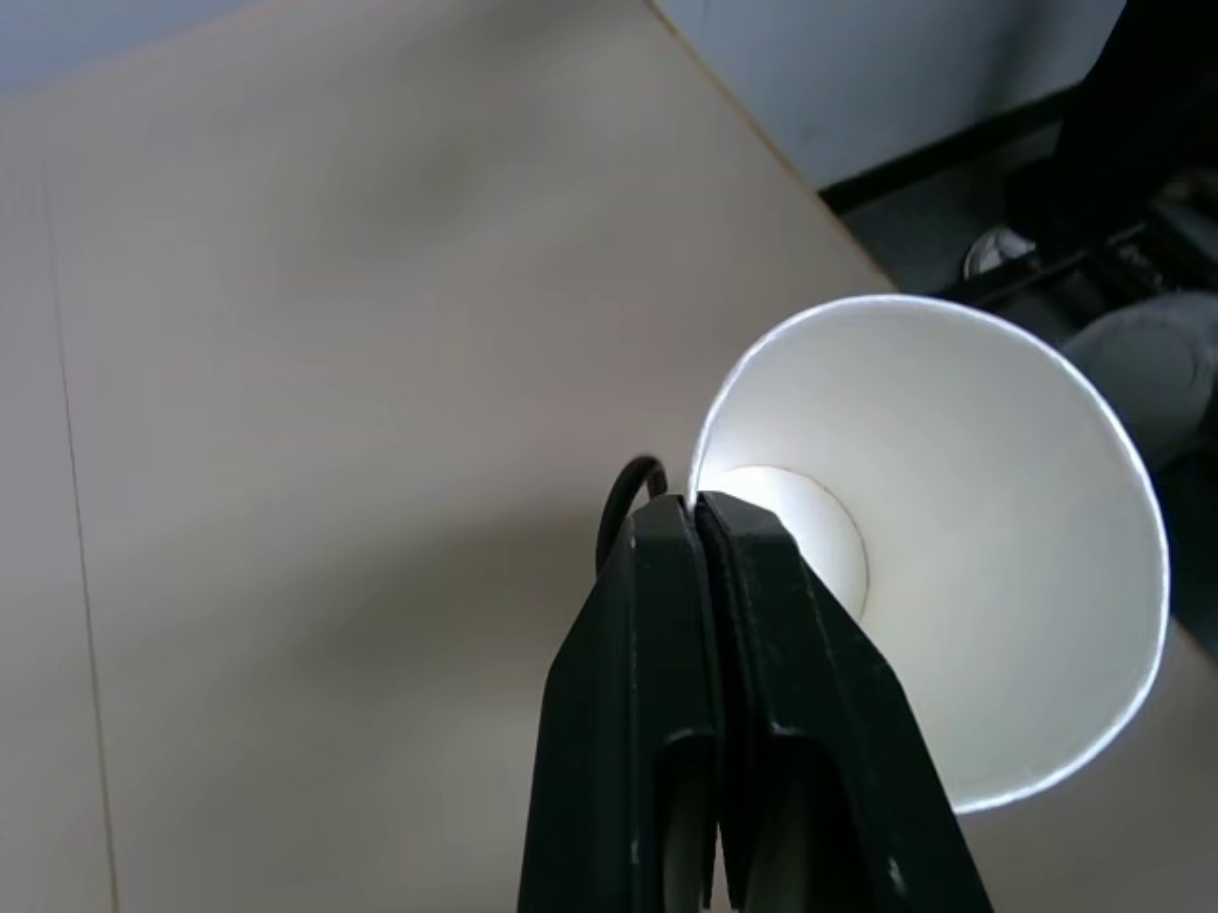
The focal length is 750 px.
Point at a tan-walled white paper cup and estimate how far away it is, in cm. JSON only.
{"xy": [958, 484], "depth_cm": 13.2}
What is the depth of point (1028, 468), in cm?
11.5
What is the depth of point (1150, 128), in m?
0.864
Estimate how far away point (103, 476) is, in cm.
35.9
